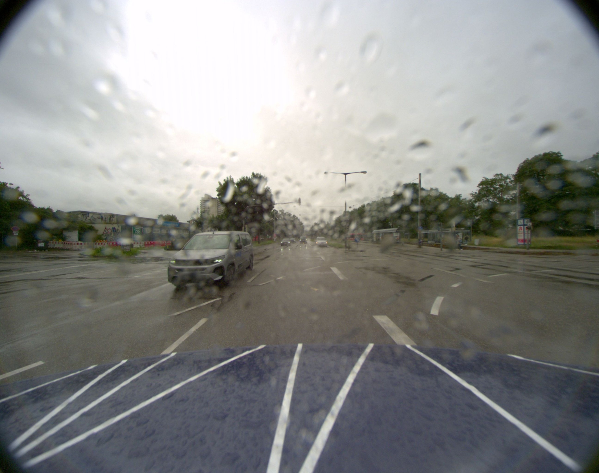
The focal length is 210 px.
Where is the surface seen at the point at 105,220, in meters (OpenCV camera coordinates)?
(-35.65, -3.34, 38.43)

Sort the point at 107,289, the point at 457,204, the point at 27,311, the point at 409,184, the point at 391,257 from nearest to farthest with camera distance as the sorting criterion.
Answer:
1. the point at 27,311
2. the point at 107,289
3. the point at 391,257
4. the point at 457,204
5. the point at 409,184

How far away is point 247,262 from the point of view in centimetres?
898

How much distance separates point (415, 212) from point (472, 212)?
51.7 feet

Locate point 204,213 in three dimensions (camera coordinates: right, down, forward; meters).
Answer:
(-16.48, -4.29, 36.05)

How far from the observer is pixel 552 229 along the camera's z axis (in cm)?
4259

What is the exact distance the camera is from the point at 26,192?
28609 millimetres

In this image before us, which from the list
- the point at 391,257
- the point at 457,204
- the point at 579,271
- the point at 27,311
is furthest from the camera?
the point at 457,204

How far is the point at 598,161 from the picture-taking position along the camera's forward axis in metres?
43.3

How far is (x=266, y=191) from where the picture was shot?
33551 millimetres

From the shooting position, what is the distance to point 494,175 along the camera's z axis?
6344 centimetres

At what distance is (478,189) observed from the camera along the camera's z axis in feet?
218

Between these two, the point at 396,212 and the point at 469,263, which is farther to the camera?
the point at 396,212

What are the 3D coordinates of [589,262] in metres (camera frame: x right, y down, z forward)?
(18.96, 1.54, 13.82)

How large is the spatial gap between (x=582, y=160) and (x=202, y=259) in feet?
229

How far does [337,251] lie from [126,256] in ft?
63.4

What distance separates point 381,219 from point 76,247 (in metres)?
79.9

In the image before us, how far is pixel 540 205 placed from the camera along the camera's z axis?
41116mm

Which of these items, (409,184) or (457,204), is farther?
(409,184)

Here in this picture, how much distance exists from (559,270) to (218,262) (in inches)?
621

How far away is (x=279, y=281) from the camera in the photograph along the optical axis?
308 inches

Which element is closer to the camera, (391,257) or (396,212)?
(391,257)

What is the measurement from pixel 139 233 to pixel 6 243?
50.1ft
